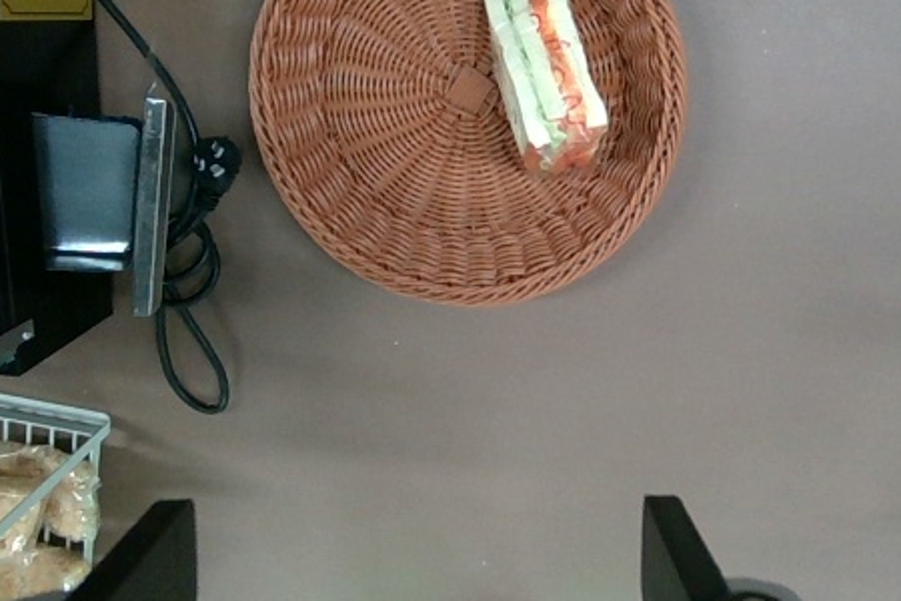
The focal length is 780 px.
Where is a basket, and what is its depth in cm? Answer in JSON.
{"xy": [385, 69], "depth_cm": 55.4}
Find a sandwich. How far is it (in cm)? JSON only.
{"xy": [543, 67], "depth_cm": 45.8}
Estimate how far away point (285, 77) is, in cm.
53.2
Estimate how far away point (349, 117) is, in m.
0.561
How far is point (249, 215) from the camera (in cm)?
59.6
